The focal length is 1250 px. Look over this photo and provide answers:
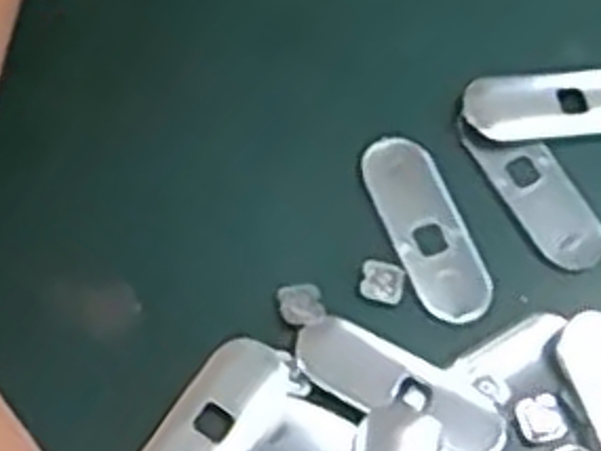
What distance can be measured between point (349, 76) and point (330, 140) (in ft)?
0.07

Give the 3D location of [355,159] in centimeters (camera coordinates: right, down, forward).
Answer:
(1.4, -1.7, 32.1)

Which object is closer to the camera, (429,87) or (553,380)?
(553,380)

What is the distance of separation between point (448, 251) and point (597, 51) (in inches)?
3.03

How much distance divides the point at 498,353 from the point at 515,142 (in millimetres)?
58

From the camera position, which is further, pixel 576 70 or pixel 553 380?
pixel 576 70

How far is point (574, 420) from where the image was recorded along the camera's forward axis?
29.7cm

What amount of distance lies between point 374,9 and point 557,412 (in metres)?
0.12

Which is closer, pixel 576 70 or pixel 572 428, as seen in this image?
pixel 572 428

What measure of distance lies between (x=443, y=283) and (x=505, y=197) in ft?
0.10

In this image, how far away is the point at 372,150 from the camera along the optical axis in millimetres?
322

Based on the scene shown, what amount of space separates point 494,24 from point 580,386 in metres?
0.10

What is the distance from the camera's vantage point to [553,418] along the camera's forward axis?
0.973 feet

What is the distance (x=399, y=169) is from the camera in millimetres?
320

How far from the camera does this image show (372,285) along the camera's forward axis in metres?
0.30

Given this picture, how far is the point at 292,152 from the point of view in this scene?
0.32 metres

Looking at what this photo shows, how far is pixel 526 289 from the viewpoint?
0.31m

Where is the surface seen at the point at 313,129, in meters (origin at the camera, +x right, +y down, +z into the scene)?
(0.003, -0.025, 0.324)

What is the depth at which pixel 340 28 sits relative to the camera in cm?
34.0

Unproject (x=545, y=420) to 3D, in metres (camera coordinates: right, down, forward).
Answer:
(0.056, 0.045, 0.296)

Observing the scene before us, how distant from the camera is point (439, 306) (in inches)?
12.08
